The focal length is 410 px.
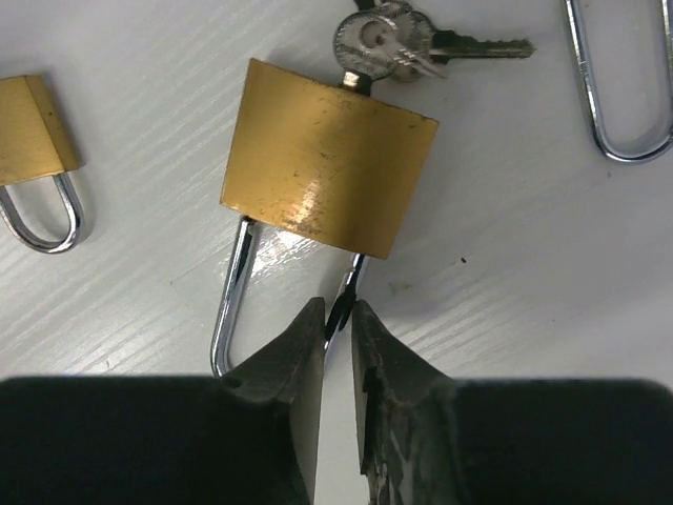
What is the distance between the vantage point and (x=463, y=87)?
12.4cm

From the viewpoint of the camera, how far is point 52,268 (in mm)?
162

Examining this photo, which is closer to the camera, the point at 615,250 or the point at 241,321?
the point at 615,250

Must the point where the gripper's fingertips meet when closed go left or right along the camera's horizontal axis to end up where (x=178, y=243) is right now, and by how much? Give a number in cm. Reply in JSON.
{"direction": "left", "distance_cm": 5.9}

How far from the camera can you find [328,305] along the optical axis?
153 millimetres

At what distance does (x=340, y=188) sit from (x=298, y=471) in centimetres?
7.6

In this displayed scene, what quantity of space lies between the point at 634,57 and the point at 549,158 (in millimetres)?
34

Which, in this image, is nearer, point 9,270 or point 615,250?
point 615,250

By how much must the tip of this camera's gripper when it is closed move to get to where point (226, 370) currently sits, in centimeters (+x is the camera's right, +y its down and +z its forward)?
(-4.5, 2.7, 1.7)

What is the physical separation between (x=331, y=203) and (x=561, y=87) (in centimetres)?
7.6

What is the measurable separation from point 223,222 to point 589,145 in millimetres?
122

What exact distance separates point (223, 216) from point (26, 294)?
0.311ft

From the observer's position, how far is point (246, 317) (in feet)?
0.520

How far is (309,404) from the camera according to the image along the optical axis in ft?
0.291

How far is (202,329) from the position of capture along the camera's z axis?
163 mm

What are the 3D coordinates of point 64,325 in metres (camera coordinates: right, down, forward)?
(-0.115, 0.029, 0.170)

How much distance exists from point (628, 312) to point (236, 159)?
140 millimetres

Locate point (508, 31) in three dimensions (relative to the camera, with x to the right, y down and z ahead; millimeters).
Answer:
(49, -65, 117)

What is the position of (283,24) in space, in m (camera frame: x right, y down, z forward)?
(-0.017, -0.071, 0.124)

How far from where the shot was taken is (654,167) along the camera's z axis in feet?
0.409

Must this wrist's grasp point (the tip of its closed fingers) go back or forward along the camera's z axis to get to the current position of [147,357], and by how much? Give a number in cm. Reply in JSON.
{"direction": "forward", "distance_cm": 2.1}

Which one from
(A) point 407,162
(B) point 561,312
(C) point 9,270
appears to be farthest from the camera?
(C) point 9,270

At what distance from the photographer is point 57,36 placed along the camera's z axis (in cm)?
13.3

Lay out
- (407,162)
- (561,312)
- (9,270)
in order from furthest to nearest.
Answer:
(9,270) > (561,312) > (407,162)

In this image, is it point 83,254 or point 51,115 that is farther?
point 83,254

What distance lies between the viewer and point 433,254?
0.142 meters

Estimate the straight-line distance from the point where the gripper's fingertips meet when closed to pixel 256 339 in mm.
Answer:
37
